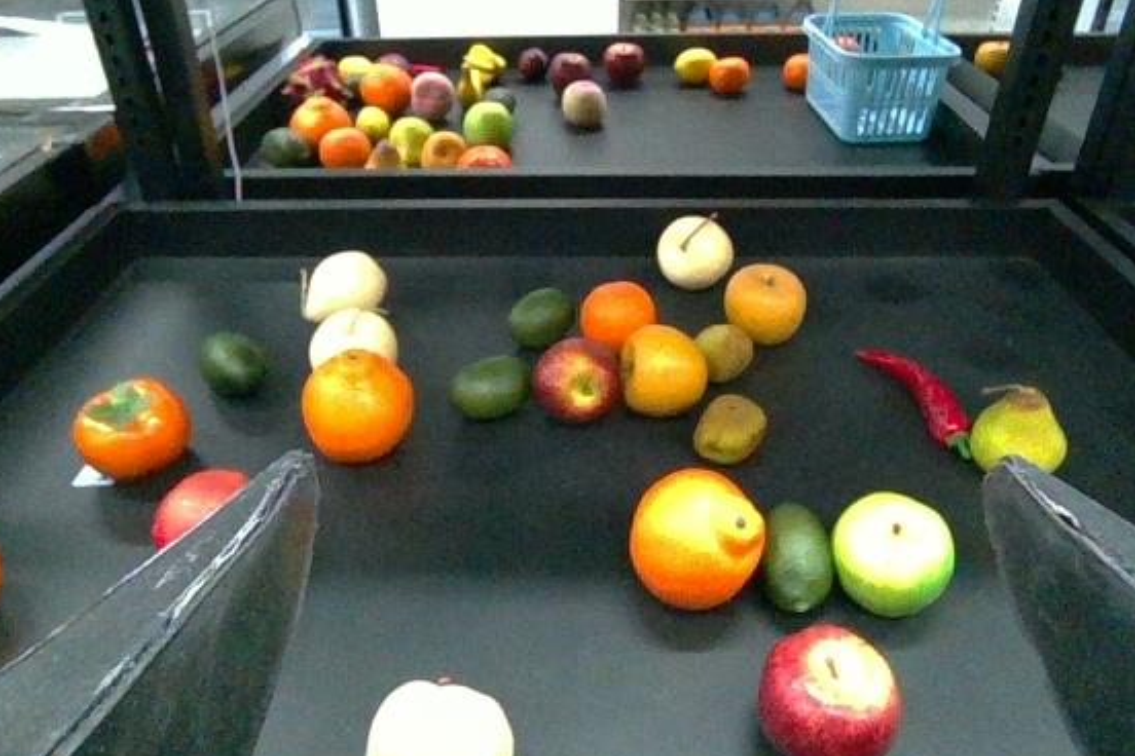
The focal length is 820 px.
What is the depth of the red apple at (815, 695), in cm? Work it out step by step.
Real size: about 8.0 cm
Opposite edges: (762, 678), (900, 724)
Size in pixels = sqrt((900 - 762)^2 + (724 - 678)^2) = 145 px
Depth = focal length * real size / size in pixels = 820 * 8.0 / 145 = 45.2 cm
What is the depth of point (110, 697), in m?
0.063
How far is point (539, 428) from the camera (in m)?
0.758
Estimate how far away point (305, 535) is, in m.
0.097
